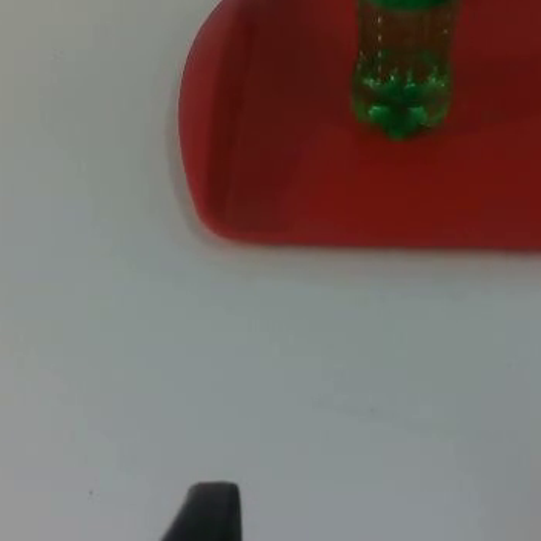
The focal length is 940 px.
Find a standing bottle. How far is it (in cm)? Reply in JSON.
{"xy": [403, 42], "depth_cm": 52.9}
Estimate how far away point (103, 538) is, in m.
0.422
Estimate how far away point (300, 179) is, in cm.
55.9
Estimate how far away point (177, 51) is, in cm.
65.1
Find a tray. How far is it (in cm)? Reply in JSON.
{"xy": [535, 192], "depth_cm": 54.2}
